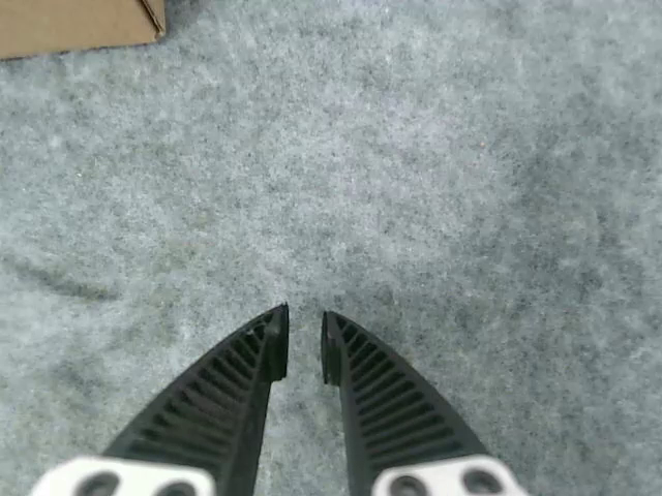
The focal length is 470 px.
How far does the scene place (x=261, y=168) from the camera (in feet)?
0.505

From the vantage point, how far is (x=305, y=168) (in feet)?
0.504

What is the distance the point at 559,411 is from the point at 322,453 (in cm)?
7.1

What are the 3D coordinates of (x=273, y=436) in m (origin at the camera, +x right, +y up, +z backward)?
(-0.016, -0.056, -0.139)

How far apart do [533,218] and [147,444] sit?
4.93 inches

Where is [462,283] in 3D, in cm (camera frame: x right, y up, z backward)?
(4.2, -1.2, -14.5)

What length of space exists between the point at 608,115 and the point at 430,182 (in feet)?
0.205

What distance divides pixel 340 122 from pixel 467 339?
8.0 centimetres

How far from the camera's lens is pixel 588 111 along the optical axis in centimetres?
15.4

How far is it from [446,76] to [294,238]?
0.244 ft

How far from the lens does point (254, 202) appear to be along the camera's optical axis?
0.152m

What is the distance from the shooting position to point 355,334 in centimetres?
12.1

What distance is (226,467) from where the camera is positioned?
0.075 meters

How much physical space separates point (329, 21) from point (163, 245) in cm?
9.5

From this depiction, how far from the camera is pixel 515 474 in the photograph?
0.445ft

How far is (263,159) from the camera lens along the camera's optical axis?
15.4 cm

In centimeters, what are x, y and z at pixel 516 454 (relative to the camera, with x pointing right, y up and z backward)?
(5.5, -6.0, -13.7)

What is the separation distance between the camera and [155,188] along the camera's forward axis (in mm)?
154
